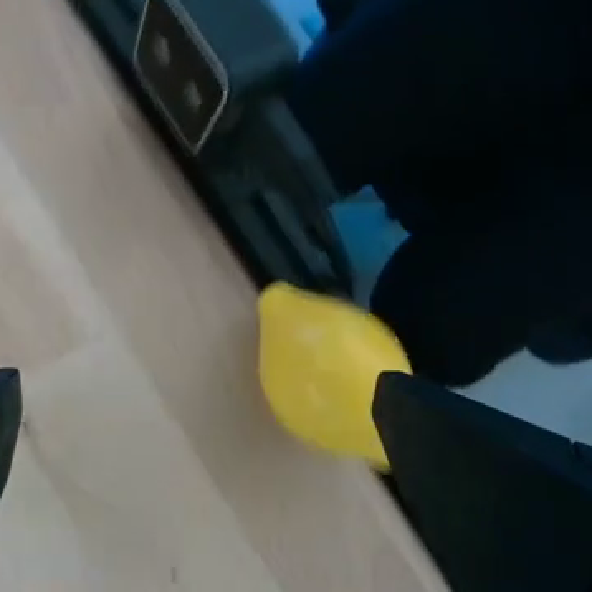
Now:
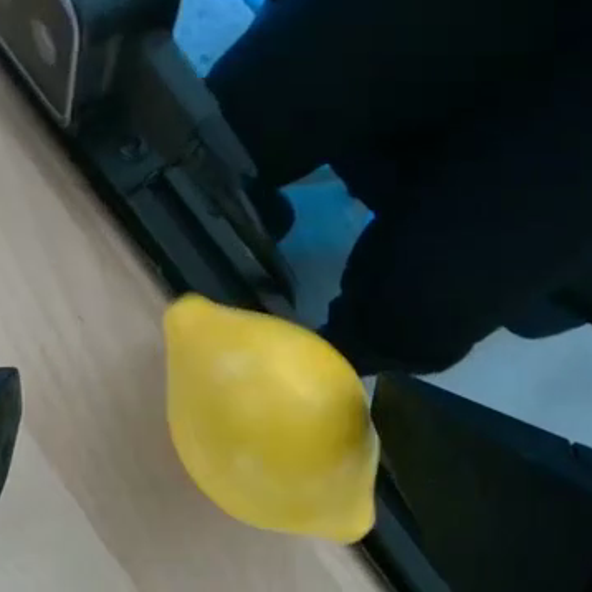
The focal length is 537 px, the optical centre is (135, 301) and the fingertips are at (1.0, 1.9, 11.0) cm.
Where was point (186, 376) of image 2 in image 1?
[278, 340]
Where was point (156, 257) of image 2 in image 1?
[248, 255]
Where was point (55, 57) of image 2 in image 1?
[198, 107]
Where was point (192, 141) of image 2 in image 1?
[293, 173]
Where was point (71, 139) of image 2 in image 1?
[192, 163]
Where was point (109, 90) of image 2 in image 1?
[230, 132]
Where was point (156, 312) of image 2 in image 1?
[248, 297]
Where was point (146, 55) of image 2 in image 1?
[265, 111]
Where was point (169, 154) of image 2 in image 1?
[272, 180]
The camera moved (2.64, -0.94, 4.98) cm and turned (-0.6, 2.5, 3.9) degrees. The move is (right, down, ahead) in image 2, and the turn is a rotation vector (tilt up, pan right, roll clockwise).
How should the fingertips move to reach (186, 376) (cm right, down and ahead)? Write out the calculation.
Match in image 1: (278, 340)
Lens distortion: small
Corrected for the turn = (278, 340) rotated by (0.6, -2.5, -3.9) degrees = (255, 325)
Shift in x = 255 − 186 = 69 px
Pixels from centre = 255 − 135 = 120 px
Depth = (focal length × move right − pixels from centre × move ahead) / shift = (537 × 2.64 − 120 × 4.98) / 69 = (1417.68 − 597.6) / 69 = 820.08 / 69 = 11.9 cm
Right of the camera = (x − centre x) × depth / focal length = (186 − 135) × 11.9 / 537 = 1.1 cm
Down from the camera = (y − centre y) × depth / focal length = (376 − 301) × 11.9 / 537 = 1.7 cm
Offset = (right, down, depth) − fingertips = (1.1, 1.7, 11.9) − (1.0, 1.9, 11.0) = (0.1, -0.2, 0.9) cm
Is that point where the fingertips would close? maybe
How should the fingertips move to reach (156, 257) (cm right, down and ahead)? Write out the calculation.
Match in image 1: (248, 255)
Lens distortion: small
Corrected for the turn = (248, 255) rotated by (0.6, -2.5, -3.9) degrees = (220, 243)
Shift in x = 220 − 156 = 64 px
Pixels from centre = 220 − 135 = 85 px
Depth = (focal length × move right − pixels from centre × move ahead) / shift = (537 × 2.64 − 85 × 4.98) / 64 = (1417.68 − 423.3) / 64 = 994.38 / 64 = 15.5 cm
Right of the camera = (x − centre x) × depth / focal length = (156 − 135) × 15.5 / 537 = 0.6 cm
Down from the camera = (y − centre y) × depth / focal length = (257 − 301) × 15.5 / 537 = -1.3 cm
Offset = (right, down, depth) − fingertips = (0.6, -1.3, 15.5) − (1.0, 1.9, 11.0) = (-0.4, -3.2, 4.5) cm
Is that point where the fingertips would close? no
